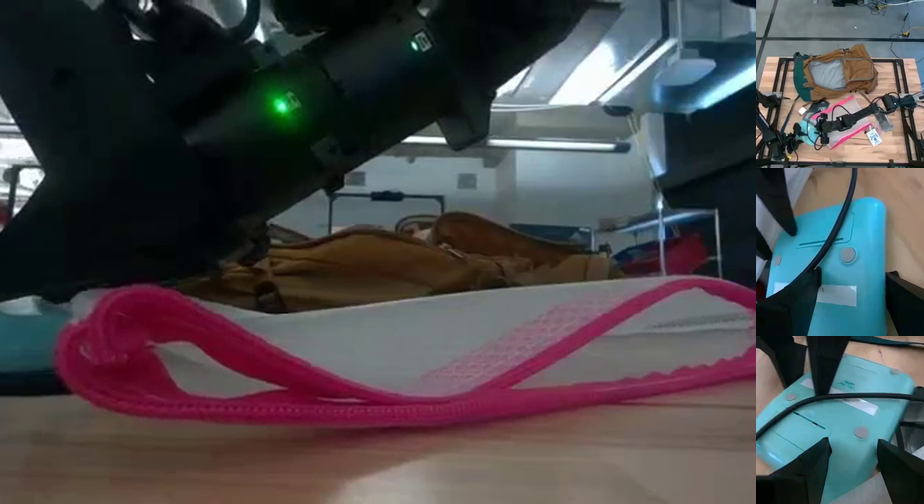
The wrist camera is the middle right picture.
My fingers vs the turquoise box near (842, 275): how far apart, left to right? 0.5 cm left, more or less.
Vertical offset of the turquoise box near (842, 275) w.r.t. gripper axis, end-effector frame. 0.9 cm up in the tool frame.
